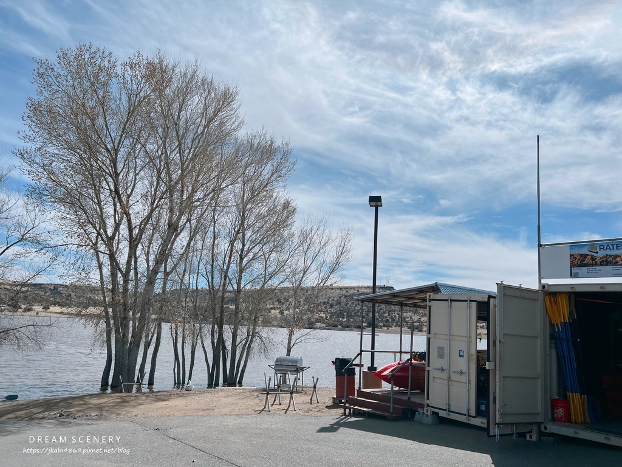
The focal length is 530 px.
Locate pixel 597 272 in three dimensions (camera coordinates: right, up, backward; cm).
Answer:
(481, -66, -882)

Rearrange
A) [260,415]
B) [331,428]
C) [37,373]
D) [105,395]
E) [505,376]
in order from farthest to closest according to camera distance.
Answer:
1. [37,373]
2. [105,395]
3. [260,415]
4. [331,428]
5. [505,376]

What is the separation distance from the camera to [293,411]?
1345 cm

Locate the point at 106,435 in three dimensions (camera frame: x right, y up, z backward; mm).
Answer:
(-3815, -3758, -9812)

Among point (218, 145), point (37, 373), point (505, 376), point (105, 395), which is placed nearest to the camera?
point (505, 376)

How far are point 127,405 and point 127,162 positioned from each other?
9209 millimetres

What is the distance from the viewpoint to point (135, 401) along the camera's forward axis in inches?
633

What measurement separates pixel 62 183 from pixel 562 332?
54.9ft

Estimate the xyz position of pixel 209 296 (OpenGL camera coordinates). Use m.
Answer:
(-5.90, -3.64, -30.47)

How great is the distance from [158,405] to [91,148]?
31.3 ft

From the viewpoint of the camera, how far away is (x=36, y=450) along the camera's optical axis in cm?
857

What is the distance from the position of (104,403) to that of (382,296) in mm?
8933

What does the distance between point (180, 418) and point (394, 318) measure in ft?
210

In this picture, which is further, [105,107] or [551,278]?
[105,107]

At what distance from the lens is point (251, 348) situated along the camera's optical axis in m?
31.0

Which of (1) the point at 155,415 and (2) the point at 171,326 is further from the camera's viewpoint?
(2) the point at 171,326

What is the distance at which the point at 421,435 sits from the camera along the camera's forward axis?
9.91m

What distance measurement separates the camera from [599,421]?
936 cm

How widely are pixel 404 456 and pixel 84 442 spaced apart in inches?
216

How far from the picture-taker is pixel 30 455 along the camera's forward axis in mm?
8195

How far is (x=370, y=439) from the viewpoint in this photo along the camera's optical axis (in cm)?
952

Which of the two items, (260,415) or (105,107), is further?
(105,107)

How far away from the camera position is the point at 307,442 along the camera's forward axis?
9.05 meters
